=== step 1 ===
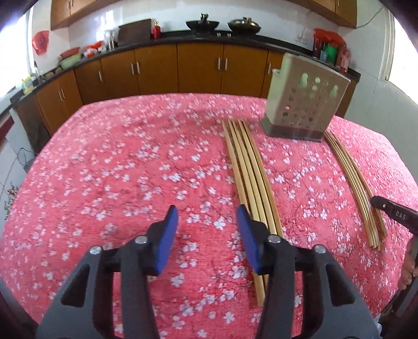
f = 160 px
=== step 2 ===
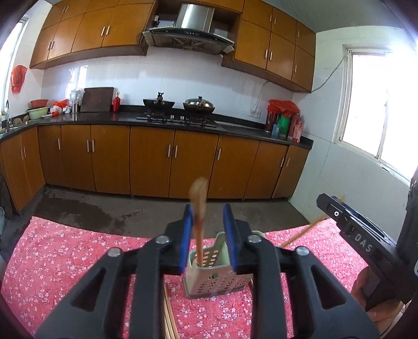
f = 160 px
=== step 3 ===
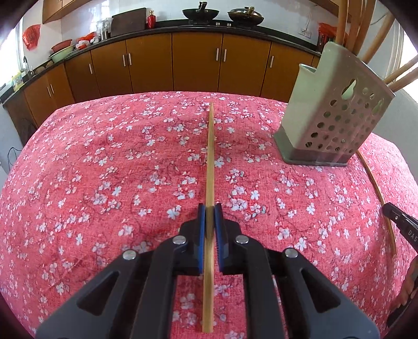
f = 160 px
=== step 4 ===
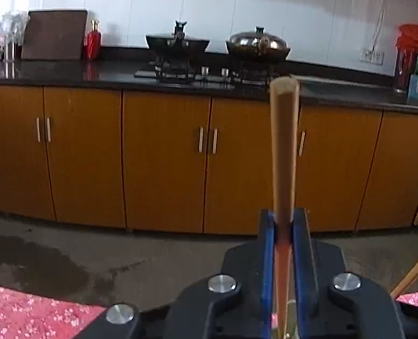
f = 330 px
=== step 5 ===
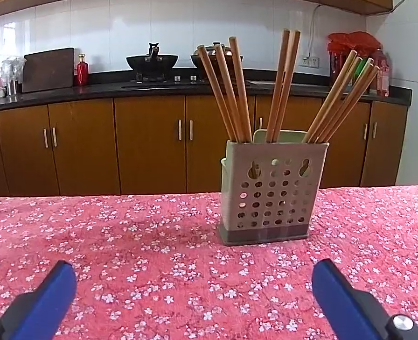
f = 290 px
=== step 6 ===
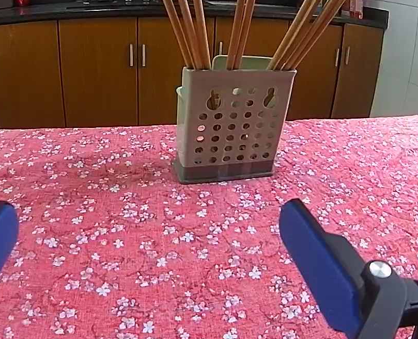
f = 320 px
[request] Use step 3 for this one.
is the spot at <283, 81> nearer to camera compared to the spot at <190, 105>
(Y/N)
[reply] N
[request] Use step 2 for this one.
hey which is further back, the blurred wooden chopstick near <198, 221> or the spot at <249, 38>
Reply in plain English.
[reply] the spot at <249, 38>
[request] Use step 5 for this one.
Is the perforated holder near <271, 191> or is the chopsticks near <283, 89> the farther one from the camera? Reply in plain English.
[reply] I think the perforated holder.
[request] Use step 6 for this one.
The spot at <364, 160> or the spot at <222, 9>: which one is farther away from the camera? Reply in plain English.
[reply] The spot at <222, 9> is farther.
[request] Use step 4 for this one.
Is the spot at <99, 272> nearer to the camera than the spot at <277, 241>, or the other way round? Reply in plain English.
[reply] The spot at <277, 241> is closest.
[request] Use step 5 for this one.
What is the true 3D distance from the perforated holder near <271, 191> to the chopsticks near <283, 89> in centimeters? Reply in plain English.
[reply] approx 13.5 centimeters
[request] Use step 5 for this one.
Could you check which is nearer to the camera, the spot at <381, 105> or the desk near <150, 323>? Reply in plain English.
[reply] The desk near <150, 323>, by the look of it.
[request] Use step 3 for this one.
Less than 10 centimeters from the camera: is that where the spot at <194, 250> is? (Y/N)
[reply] Y
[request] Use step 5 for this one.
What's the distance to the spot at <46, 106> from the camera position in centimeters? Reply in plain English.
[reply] Close to 135.4 centimeters.
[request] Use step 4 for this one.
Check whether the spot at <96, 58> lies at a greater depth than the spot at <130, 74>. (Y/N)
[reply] Y
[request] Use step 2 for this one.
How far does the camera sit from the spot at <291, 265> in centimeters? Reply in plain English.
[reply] Maybe 6.2 centimeters.
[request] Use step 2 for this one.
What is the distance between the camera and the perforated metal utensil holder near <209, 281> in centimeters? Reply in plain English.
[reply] 20.6 centimeters or so.
